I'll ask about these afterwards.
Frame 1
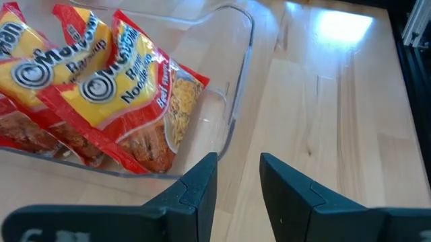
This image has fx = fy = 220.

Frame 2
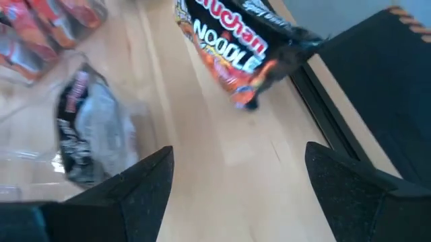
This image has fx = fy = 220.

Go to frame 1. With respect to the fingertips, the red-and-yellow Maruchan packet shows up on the left side of the frame.
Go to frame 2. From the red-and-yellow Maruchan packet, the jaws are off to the right as seen in the photo.
